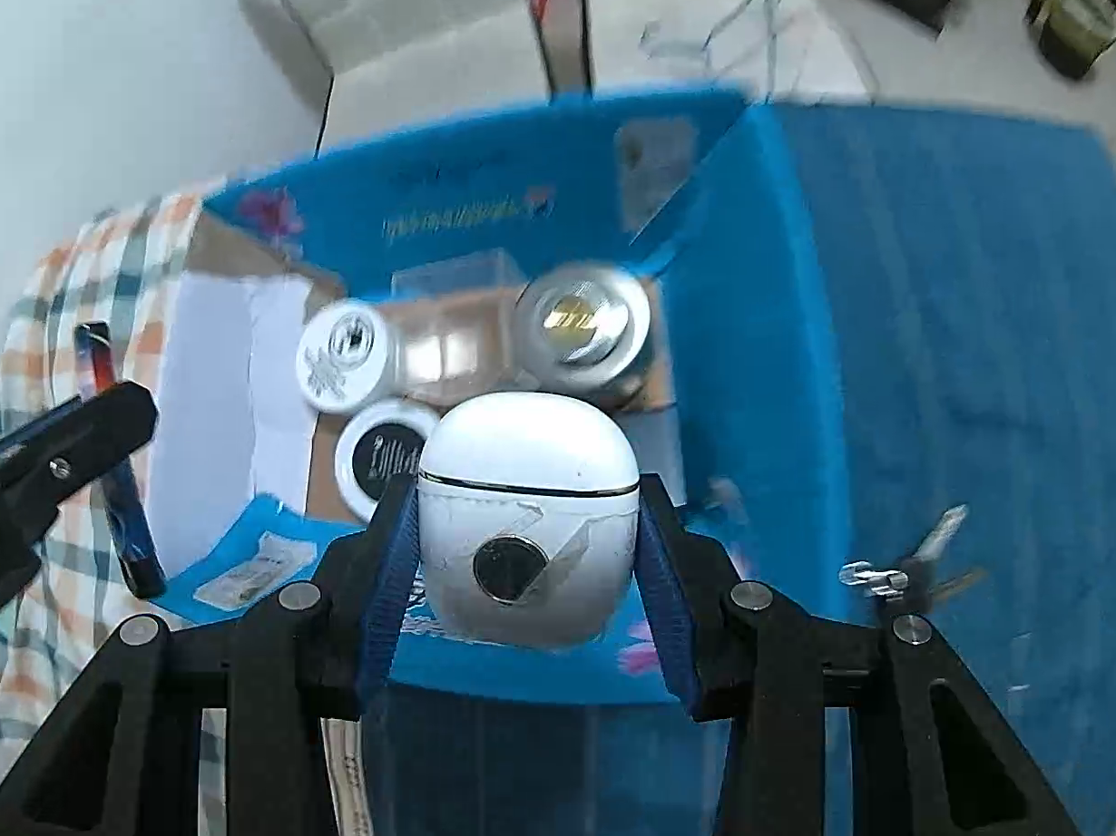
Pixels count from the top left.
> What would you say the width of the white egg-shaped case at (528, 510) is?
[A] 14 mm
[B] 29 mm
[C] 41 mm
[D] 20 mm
[C]
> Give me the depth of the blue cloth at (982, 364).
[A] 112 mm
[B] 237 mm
[B]
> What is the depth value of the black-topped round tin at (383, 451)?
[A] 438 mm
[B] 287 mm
[B]
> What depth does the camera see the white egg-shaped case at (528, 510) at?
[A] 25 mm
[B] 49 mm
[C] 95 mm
[C]
